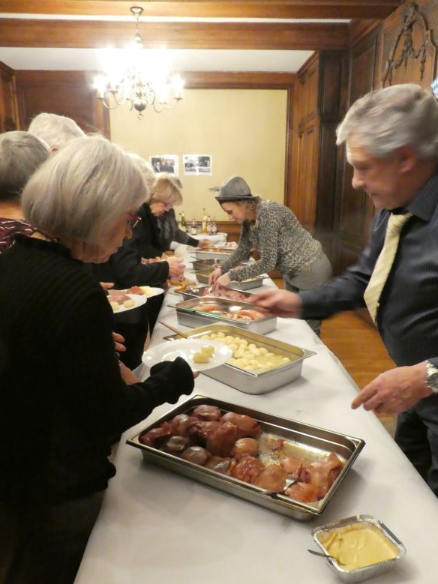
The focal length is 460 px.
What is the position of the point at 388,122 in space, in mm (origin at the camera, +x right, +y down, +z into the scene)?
(424, -423, 1154)

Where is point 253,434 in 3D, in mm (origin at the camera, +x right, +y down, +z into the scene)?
(83, 347, 1123)

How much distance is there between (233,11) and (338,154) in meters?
1.99

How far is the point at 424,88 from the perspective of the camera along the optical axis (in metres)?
3.21

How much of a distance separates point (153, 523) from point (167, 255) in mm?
2941

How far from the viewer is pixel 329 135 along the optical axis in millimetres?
5277

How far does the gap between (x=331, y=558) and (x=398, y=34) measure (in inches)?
157

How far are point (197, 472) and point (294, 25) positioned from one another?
4.95 metres

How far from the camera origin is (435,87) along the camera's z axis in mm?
3038

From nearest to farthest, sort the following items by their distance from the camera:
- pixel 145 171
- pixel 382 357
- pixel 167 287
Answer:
pixel 145 171 < pixel 167 287 < pixel 382 357

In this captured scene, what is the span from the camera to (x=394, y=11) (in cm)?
380

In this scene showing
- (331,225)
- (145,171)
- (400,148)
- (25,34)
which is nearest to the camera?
(400,148)

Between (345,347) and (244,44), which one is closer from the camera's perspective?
(345,347)

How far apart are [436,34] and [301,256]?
1.79m

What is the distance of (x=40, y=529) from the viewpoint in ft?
3.11

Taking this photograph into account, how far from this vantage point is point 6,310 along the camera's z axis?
0.82 m

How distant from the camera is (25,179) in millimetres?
1290

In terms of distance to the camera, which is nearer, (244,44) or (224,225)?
(244,44)

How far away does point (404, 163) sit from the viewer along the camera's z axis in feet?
3.91

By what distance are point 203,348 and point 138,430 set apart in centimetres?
29

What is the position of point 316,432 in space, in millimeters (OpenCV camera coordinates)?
(231, 333, 1087)

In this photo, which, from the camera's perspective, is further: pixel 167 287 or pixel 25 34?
pixel 25 34

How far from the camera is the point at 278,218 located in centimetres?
282
